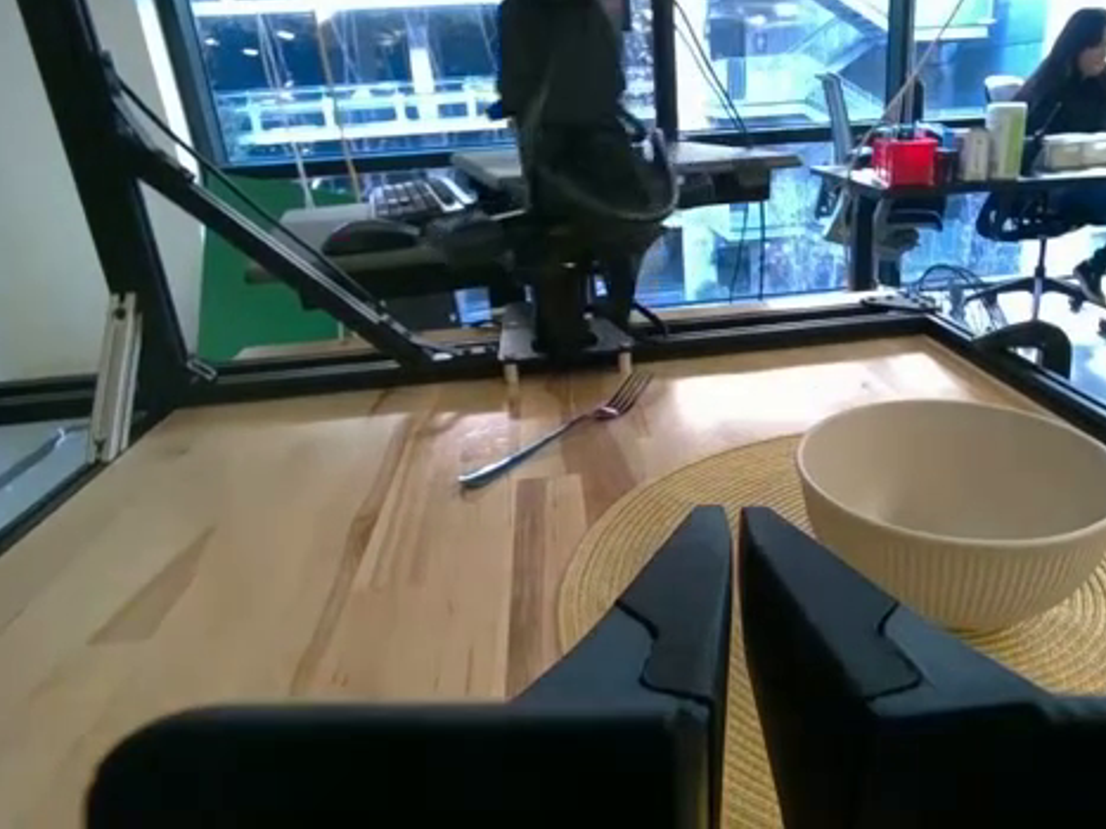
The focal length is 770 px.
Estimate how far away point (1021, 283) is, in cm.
343.9
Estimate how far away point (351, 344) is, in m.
0.796
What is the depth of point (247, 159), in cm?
314.4
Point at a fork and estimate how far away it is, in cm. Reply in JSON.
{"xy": [635, 387], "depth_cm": 68.1}
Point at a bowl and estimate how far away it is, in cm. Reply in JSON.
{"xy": [967, 496], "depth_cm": 42.0}
